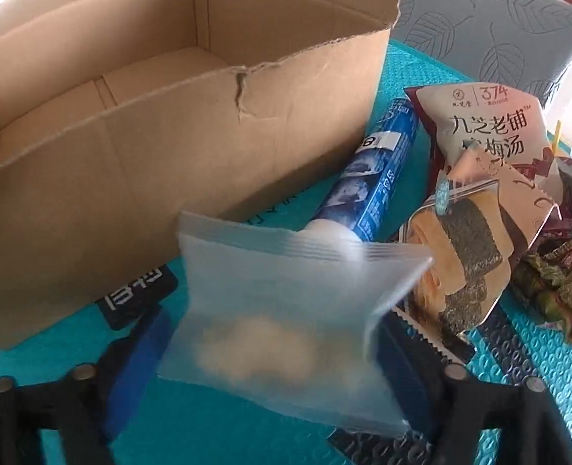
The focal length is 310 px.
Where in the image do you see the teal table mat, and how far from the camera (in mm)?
(217, 464), 89 mm

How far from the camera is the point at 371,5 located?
123 millimetres

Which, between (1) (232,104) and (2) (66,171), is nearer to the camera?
(2) (66,171)

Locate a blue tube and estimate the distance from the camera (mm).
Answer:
[374,176], 138 mm

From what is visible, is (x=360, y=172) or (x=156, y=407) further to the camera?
(x=360, y=172)

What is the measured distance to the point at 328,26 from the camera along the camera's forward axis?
5.90 inches

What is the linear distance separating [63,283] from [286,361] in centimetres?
9.2

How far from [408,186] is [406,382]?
0.418 ft

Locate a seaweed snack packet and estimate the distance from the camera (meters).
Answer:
(465, 247), 0.119 meters

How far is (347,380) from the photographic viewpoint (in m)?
0.097

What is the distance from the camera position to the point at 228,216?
14.0 centimetres

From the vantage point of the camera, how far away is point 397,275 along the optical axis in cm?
11.0

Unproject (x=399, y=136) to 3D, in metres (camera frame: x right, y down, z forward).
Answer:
(0.064, -0.053, 0.160)

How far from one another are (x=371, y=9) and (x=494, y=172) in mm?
102

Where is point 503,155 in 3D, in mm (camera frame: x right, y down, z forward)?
(127, -43, 144)

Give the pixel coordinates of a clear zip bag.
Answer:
(288, 318)

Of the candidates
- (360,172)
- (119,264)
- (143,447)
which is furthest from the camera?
(360,172)

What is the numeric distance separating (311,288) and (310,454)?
0.065m

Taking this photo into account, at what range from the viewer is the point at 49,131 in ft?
0.609

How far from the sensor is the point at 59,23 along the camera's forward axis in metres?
0.169

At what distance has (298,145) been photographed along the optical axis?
0.133 meters
